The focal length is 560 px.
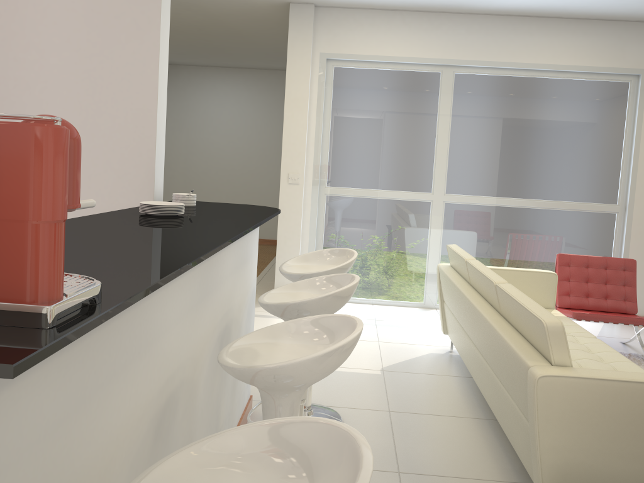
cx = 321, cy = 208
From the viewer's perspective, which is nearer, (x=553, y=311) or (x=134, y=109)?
(x=134, y=109)

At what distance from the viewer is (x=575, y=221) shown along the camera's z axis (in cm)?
602

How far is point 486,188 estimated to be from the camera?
6.04 metres

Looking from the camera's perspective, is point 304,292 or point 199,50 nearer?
point 304,292

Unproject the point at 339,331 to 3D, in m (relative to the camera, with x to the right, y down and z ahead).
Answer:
(0.06, 0.40, 1.82)

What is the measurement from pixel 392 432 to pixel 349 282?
1197 mm

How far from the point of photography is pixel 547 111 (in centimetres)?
595

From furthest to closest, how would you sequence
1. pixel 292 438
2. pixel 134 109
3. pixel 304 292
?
pixel 134 109, pixel 304 292, pixel 292 438

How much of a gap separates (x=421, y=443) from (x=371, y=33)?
4.26 m

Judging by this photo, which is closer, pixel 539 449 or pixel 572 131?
pixel 539 449

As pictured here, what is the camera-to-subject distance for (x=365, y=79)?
6.03m

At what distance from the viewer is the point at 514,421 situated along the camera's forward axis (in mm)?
2629

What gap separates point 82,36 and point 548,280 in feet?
12.6

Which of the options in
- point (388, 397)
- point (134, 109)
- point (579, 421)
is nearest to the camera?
point (579, 421)

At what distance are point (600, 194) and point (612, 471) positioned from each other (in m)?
4.41

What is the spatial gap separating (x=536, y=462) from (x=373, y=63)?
459 centimetres

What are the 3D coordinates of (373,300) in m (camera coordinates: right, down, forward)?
(0.57, 1.02, 6.19)

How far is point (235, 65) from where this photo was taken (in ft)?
32.4

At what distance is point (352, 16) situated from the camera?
19.4 ft

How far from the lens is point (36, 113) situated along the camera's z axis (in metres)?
3.27

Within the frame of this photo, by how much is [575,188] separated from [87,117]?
4939 millimetres

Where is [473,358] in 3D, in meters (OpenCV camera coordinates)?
(0.96, 0.95, 3.53)

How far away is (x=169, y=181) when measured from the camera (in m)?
10.3
